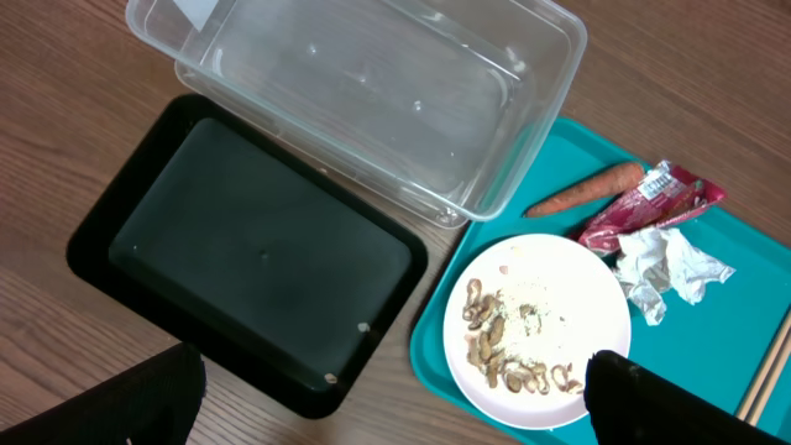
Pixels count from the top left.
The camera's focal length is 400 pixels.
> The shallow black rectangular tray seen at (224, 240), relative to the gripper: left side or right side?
left
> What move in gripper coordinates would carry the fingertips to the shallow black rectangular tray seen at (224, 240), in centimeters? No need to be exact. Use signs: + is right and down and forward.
(-16, 11, 26)
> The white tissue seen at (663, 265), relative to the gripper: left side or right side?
right
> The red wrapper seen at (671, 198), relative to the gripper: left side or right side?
right
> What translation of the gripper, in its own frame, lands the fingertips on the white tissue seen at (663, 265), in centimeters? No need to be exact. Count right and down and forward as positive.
(25, 13, 25)
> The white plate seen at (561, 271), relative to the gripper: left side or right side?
right
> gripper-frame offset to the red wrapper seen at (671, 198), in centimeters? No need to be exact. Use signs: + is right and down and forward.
(28, 8, 30)
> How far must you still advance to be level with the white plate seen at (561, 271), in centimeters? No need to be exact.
27
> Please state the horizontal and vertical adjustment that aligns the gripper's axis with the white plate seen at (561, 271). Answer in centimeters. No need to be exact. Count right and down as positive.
(17, 15)
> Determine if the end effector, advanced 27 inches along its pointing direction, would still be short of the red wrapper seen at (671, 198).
no
